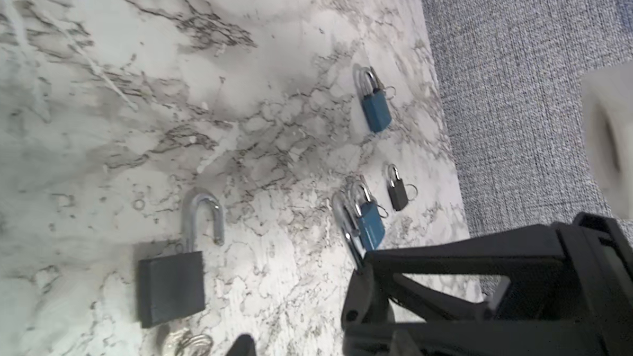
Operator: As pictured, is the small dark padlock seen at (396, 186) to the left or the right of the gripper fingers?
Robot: right
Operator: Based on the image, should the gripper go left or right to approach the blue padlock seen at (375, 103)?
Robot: right
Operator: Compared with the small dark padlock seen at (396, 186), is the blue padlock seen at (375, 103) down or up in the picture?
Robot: up
